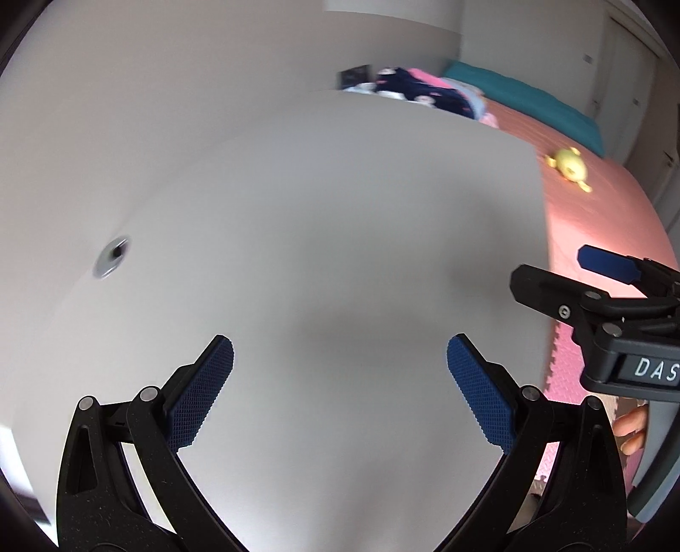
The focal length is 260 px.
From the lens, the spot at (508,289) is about 8.0 in away.
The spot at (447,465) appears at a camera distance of 5.0 in.
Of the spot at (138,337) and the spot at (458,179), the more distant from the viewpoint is the spot at (458,179).
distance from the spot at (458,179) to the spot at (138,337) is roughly 15.6 in
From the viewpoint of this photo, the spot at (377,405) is 6.2 in away.
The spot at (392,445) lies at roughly 5.5 in from the camera.
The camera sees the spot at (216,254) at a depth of 9.3 in.
